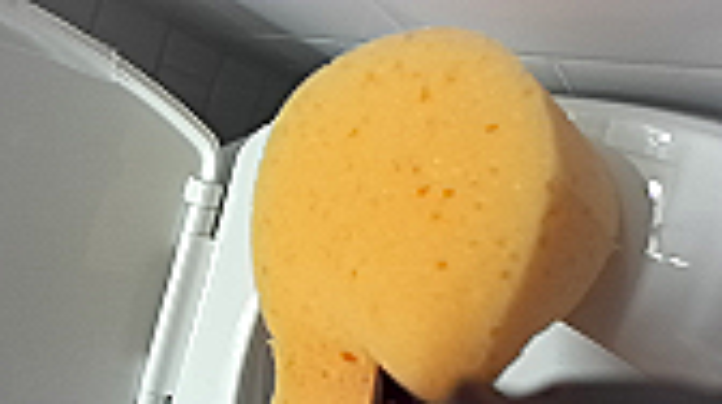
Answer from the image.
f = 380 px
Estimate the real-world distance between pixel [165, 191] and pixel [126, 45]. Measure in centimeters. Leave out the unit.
32.3
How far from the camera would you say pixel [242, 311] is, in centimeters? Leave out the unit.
26.6
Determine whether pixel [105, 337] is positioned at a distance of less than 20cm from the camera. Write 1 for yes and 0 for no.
0
